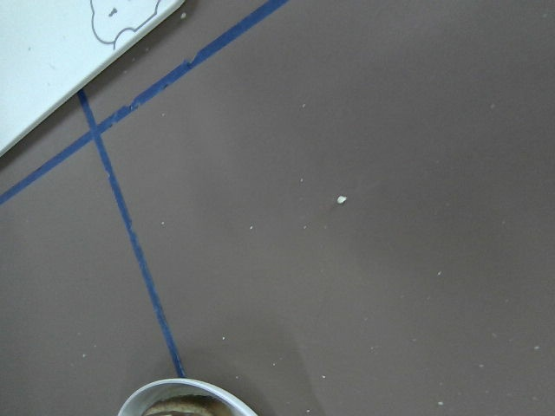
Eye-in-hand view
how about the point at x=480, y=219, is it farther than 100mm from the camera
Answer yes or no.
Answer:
yes
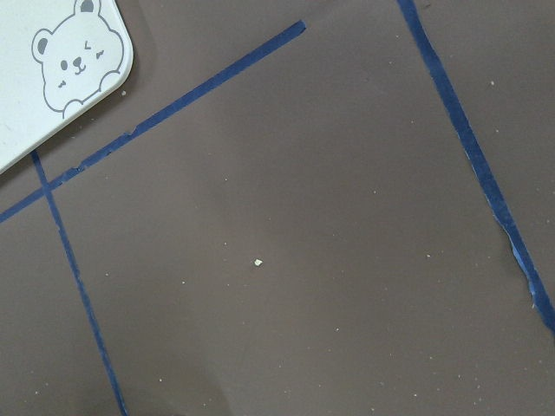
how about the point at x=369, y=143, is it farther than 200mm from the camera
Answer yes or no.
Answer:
yes
